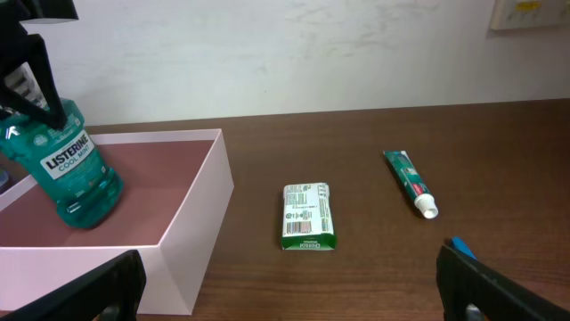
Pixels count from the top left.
Query: How far forward along the gripper's pointing direction does the green soap packet at column 307, row 234 sit relative to the gripper's fingertips?
Result: 0.162 m
Query: How far are you from the teal toothpaste tube at column 419, row 193? Measure from the fingertips.
Result: 0.293 m
Query: Do I correct left or right to get aligned with the blue mouthwash bottle at column 46, row 142?
Result: left
Query: With 0.4 m more along my pointing direction, would I still be short of the blue mouthwash bottle at column 46, row 142? Yes or no?
Result: no
Query: Check: the green soap packet at column 307, row 234 lies to the left of the end effector? Yes or no?
Result: no
